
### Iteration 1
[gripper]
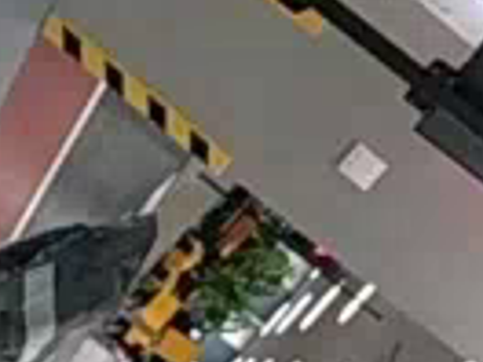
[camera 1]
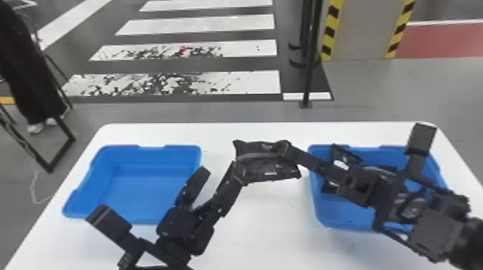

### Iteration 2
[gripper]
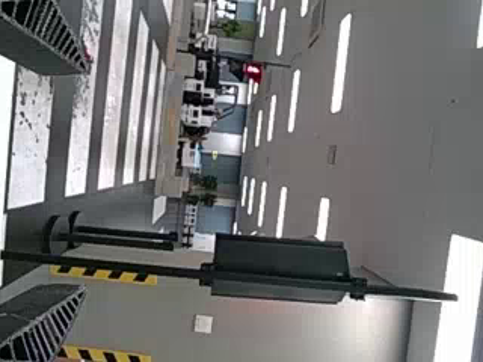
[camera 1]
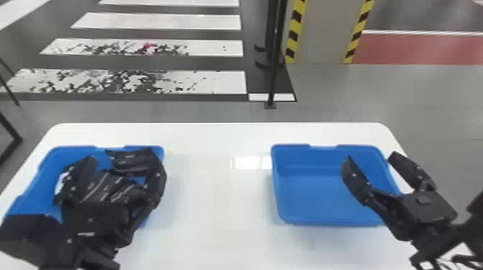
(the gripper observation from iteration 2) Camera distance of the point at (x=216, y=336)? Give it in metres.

2.37

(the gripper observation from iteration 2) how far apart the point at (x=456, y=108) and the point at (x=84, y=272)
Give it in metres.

2.81

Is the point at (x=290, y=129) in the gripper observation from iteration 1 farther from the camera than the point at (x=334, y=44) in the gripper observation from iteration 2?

no

